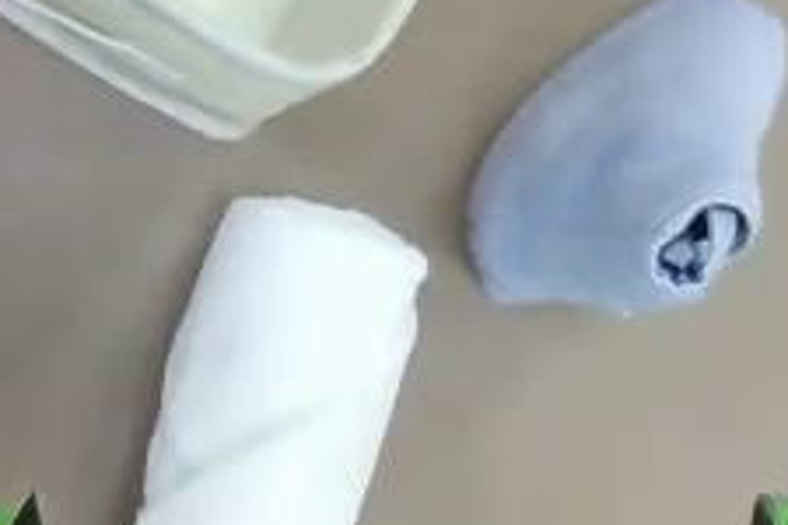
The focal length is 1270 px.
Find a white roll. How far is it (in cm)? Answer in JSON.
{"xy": [288, 351], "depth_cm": 45.9}
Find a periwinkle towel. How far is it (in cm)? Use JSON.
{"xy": [618, 190], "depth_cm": 42.5}
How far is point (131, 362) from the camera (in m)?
0.509
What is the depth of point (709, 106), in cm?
46.3
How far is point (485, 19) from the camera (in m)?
0.565
